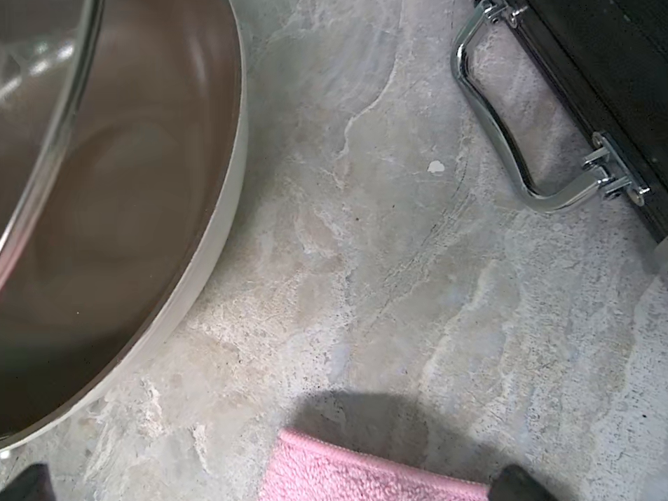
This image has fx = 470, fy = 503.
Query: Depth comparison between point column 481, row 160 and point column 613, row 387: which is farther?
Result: Point column 481, row 160
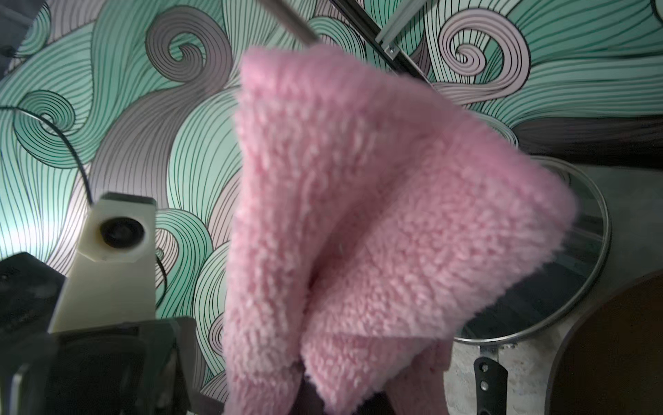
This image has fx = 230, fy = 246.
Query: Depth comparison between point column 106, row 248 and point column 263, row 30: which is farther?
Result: Point column 263, row 30
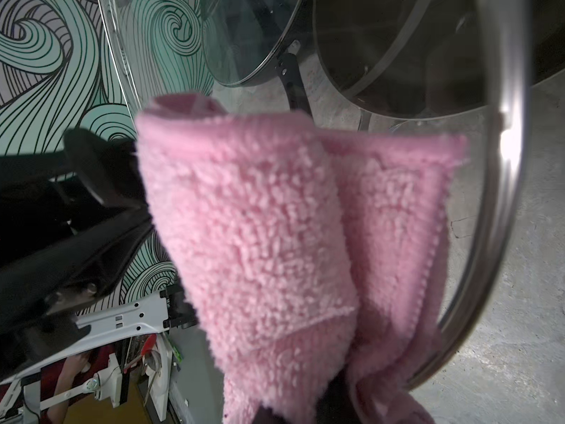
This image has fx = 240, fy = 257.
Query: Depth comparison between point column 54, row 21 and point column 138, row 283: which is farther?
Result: Point column 138, row 283
